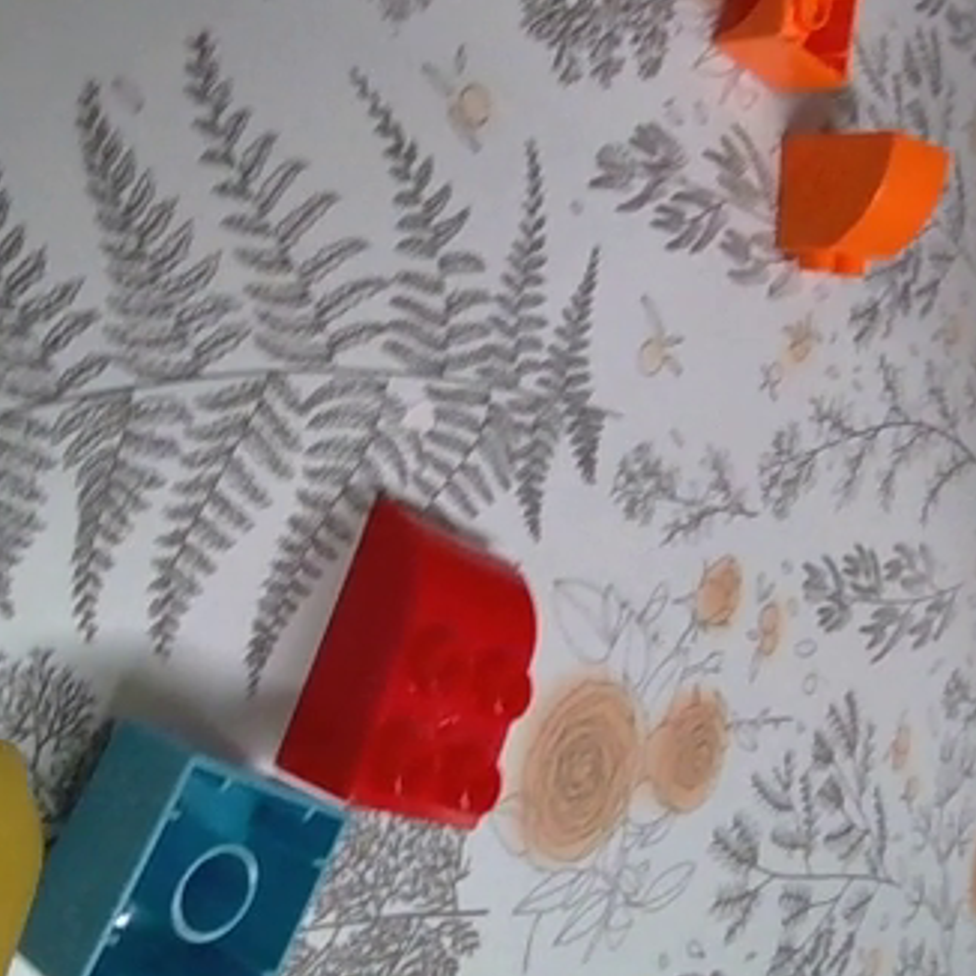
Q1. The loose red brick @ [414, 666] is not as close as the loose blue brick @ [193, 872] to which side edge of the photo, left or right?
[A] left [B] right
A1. A

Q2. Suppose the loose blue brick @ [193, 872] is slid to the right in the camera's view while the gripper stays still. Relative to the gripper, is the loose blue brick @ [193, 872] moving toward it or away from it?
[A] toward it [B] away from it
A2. A

